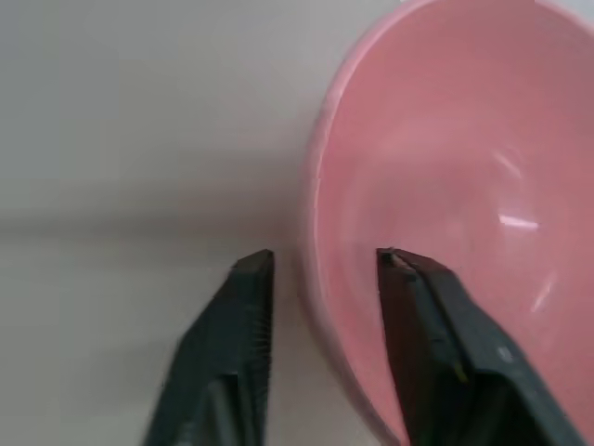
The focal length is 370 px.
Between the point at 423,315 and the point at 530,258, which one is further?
the point at 530,258

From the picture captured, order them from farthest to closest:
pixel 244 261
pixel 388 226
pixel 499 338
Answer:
pixel 388 226
pixel 244 261
pixel 499 338

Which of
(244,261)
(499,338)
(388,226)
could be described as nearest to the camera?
(499,338)

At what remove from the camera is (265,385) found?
0.08 m

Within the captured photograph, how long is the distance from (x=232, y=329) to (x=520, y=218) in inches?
5.23

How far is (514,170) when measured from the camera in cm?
14.2

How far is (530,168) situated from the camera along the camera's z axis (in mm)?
143

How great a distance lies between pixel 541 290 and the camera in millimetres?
149

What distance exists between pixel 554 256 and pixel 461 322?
0.377 feet

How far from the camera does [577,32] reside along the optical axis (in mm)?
117

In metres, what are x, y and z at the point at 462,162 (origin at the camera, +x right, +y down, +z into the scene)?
(0.065, -0.023, 0.138)

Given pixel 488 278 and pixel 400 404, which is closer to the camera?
pixel 400 404

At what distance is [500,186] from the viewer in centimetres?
14.4

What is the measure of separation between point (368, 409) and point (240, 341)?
3.7cm

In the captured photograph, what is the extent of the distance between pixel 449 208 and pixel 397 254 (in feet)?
0.20

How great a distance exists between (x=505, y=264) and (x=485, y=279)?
0.45 inches

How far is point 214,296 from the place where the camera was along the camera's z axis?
7.4 centimetres

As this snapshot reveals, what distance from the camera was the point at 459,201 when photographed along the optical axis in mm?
143

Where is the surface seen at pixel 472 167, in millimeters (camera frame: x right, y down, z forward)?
(69, -21, 140)

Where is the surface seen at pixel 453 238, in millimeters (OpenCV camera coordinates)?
(62, 6, 142)

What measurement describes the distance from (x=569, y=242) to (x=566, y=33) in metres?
0.08

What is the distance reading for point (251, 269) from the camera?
0.08 m

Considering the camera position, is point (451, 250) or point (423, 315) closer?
point (423, 315)
